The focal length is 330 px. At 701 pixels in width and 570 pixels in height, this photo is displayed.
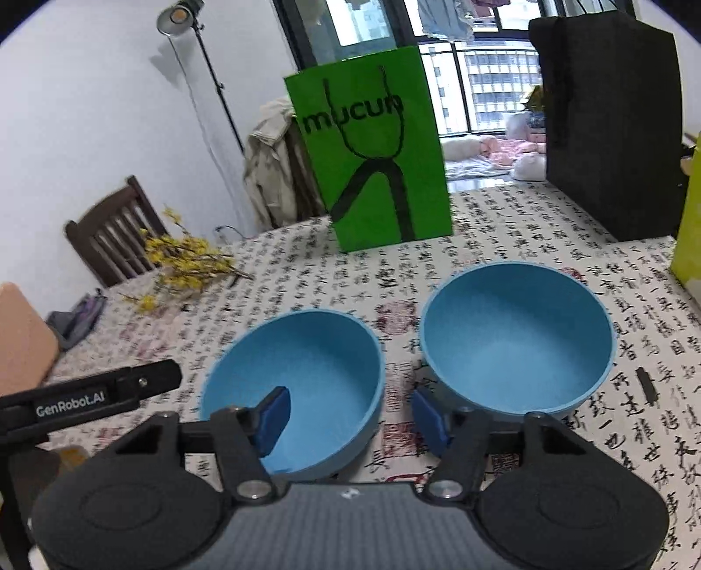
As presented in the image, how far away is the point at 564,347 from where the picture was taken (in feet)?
0.81

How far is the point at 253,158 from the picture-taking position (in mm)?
1115

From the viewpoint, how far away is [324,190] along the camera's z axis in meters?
0.44

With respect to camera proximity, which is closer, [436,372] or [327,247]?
[436,372]

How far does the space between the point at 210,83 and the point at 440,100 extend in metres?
2.68

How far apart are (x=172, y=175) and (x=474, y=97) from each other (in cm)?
330.6

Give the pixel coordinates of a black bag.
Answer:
(609, 119)

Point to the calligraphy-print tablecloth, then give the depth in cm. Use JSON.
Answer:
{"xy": [548, 246], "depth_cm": 39.1}

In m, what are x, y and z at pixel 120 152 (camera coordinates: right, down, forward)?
(-0.962, -0.680, 0.968)

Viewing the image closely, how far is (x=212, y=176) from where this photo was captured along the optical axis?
164.1 centimetres

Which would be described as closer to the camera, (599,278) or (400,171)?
(599,278)

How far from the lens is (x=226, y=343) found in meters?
0.42

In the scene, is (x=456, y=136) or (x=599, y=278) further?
(x=456, y=136)

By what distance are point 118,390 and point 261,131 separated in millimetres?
1172

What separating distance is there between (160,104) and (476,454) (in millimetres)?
1879

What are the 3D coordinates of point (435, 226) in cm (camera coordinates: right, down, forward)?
(12.5, -13.4, 46.3)

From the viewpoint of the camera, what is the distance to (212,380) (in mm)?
265

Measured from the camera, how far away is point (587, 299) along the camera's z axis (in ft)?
0.71

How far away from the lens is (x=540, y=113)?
2696 millimetres

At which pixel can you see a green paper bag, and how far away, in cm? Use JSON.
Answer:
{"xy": [373, 158], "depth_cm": 39.9}
